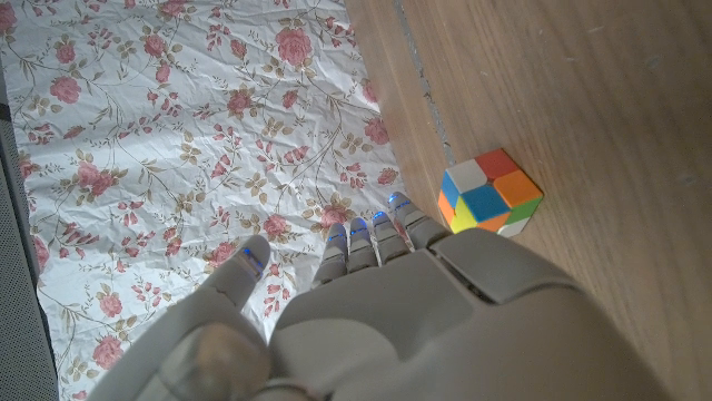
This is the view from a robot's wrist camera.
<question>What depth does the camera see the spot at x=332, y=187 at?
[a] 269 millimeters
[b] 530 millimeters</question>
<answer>[b]</answer>
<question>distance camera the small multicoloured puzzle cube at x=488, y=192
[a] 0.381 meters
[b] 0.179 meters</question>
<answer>[b]</answer>
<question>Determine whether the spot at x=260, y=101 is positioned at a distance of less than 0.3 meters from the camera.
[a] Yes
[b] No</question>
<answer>[b]</answer>
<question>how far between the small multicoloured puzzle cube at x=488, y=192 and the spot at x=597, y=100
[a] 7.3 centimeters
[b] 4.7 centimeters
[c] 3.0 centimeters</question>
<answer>[a]</answer>
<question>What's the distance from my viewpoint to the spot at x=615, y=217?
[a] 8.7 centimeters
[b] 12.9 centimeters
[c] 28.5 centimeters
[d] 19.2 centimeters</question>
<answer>[b]</answer>
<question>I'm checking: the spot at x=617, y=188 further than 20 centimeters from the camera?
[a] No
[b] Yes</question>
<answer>[a]</answer>
